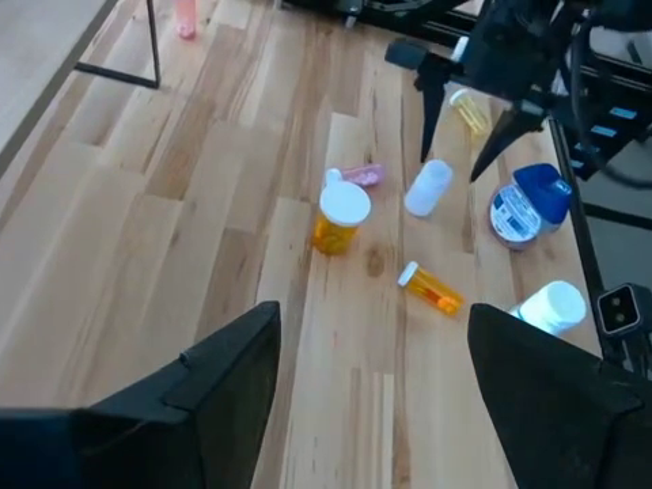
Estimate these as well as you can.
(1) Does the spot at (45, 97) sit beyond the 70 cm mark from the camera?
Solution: nope
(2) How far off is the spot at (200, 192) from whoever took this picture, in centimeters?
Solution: It's about 44.9 cm away.
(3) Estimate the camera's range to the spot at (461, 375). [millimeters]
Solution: Depth: 409 mm.
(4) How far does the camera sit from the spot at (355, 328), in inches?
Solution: About 16.2 in from the camera.
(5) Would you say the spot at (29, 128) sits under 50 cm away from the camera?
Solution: yep
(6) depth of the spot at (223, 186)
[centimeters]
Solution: Looks like 45.8 cm.
